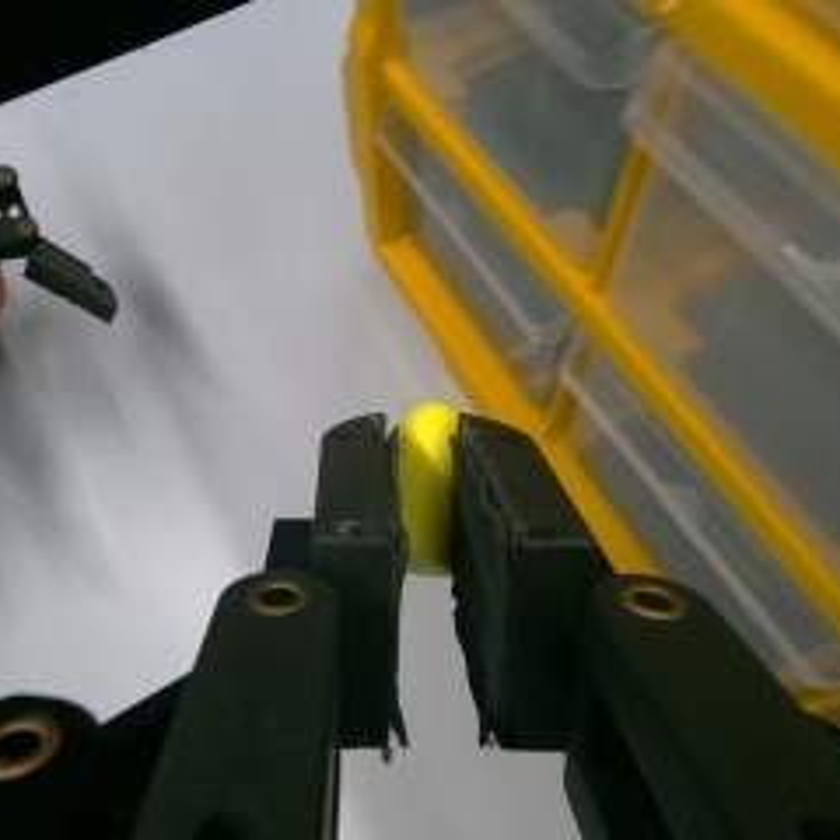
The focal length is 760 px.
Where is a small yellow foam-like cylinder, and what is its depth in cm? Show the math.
Location: (432, 425)
Edge pixels: (420, 572), (429, 404)
Span in pixels = sqrt((429 - 420)**2 + (572 - 404)**2) = 168 px
Physical span ~ 2.1 cm
Distance = focal length * physical span / span in pixels = 760 * 2.1 / 168 = 9.5 cm
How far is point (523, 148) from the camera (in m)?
0.220
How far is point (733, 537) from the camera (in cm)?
20.0
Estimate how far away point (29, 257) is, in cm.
30.3
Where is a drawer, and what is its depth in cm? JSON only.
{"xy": [771, 313], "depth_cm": 15.9}
